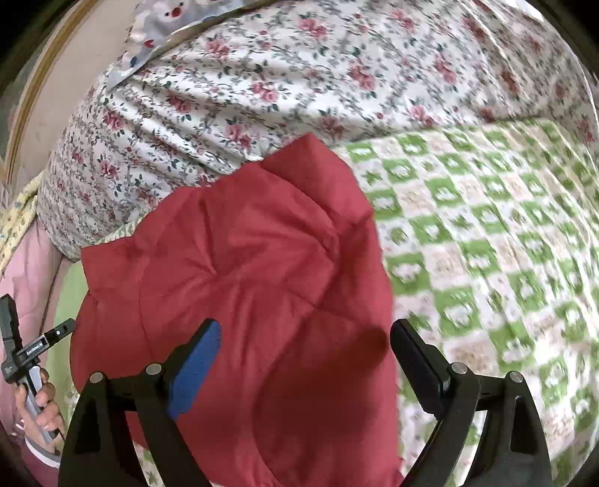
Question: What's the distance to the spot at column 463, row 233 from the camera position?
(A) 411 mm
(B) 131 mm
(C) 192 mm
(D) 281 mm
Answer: (C)

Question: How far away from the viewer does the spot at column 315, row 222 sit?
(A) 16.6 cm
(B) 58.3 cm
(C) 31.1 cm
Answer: (A)

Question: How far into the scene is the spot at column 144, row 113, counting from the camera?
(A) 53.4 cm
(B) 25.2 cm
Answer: (B)

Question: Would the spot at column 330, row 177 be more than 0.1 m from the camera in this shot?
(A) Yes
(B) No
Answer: (A)

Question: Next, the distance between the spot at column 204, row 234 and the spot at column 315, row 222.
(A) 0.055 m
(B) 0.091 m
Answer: (B)

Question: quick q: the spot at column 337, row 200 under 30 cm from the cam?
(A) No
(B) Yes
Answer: (B)

